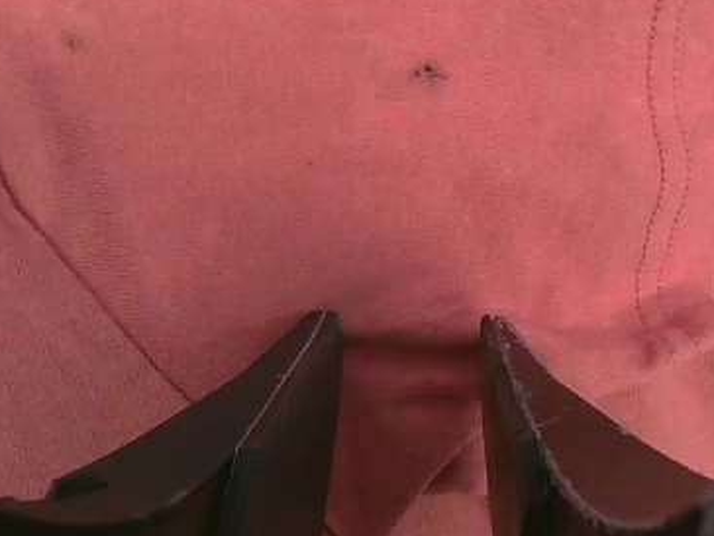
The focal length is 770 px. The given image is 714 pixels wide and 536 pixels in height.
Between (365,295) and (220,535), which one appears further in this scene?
(365,295)

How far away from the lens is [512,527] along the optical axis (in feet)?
0.279

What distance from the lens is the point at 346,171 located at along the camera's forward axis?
5.69 inches

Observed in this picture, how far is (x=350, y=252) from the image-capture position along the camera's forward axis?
0.147 metres

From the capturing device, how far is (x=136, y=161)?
137 millimetres

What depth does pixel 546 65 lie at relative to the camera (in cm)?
14.8

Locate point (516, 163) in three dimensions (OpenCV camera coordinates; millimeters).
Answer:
(32, -21, 150)

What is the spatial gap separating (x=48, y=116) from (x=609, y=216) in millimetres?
108

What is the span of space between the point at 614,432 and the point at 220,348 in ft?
0.257

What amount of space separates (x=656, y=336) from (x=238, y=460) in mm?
110

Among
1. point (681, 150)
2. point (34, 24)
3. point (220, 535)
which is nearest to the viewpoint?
point (220, 535)

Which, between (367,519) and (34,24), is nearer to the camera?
(34,24)

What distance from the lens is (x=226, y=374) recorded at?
0.476 feet

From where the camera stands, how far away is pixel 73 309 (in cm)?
13.7

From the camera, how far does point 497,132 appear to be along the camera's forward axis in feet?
0.487

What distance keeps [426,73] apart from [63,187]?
0.067m

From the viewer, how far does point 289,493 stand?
0.333ft

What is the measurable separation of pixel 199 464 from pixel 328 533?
0.083 m

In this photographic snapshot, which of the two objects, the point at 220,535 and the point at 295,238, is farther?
the point at 295,238

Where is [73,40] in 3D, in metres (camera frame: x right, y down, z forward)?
(-0.048, -0.039, 0.134)

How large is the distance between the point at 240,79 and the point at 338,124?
0.019 meters

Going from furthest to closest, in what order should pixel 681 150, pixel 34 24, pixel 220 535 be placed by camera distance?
1. pixel 681 150
2. pixel 34 24
3. pixel 220 535

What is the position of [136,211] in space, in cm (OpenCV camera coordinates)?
(-3.8, -1.0, 13.8)
